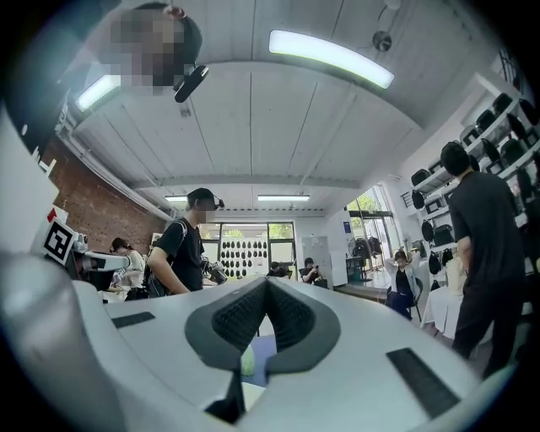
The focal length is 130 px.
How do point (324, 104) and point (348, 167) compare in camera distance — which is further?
point (348, 167)

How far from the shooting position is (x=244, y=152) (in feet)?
6.78

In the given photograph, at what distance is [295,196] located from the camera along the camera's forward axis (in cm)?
285.4

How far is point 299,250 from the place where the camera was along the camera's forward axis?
4.00m

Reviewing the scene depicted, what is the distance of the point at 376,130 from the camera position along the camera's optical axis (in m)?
1.48

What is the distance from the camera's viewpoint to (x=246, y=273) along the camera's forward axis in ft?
13.23

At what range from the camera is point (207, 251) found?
4.24 meters

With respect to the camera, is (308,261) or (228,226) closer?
(308,261)

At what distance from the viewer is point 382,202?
5.14 m

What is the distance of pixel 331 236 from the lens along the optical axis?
4.46m

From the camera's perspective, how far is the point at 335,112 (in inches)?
53.23

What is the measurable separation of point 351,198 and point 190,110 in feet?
13.15

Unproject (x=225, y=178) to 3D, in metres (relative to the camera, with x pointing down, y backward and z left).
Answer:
(-0.759, -2.588, 0.928)

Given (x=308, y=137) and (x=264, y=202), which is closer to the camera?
(x=308, y=137)

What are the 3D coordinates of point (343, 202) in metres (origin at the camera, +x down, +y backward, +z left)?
(-0.341, -3.566, -2.268)

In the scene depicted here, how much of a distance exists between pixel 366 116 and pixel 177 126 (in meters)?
2.76

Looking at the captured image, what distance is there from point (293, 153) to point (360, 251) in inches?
175.20

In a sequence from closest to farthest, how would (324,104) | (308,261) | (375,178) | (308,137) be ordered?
(324,104) < (308,137) < (375,178) < (308,261)

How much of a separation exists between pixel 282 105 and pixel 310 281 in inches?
137.54

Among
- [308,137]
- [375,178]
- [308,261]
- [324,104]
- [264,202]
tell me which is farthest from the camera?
[264,202]

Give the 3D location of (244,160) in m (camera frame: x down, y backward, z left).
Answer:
(-0.995, -2.254, 0.467)

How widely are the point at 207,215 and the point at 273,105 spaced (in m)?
1.53

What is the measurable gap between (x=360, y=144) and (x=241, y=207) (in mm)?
3692
